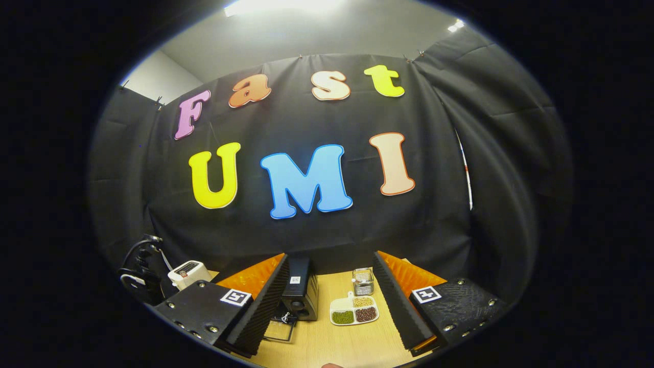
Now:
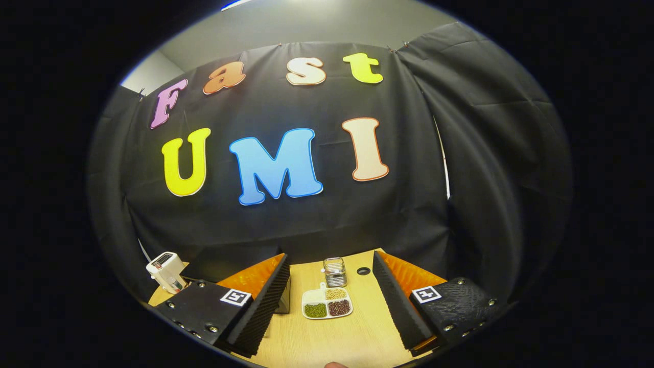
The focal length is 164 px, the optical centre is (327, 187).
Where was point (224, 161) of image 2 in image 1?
[255, 176]
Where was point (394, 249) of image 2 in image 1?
[419, 259]
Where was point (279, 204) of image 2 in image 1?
[310, 218]
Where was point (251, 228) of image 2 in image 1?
[281, 240]
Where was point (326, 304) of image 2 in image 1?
[353, 312]
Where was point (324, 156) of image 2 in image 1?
[353, 171]
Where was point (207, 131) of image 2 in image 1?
[237, 145]
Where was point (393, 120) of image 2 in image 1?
[417, 134]
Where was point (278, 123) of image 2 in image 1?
[307, 139]
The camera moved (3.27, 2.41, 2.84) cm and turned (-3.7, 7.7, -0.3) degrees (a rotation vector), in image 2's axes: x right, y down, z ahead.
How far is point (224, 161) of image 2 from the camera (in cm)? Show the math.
In image 1: (255, 176)
Lens distortion: too large to triangulate
Estimated depth ≈ 56.4 cm
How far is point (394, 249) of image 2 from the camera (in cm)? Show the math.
In image 1: (419, 259)
Lens distortion: too large to triangulate
Estimated depth ≈ 73.2 cm
